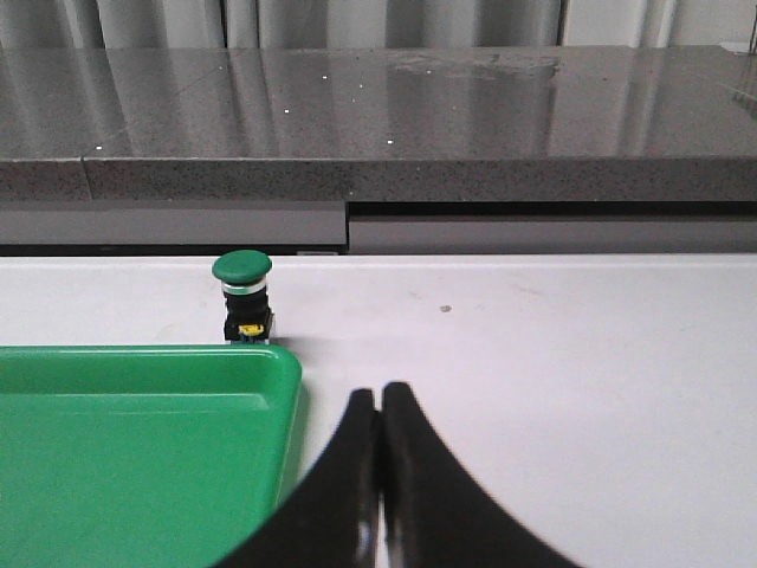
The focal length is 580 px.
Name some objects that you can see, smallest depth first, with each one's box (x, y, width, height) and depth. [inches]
1. green tray: [0, 346, 300, 222], 13.4 in
2. black jar with green lid: [212, 250, 61, 92], 14.7 in

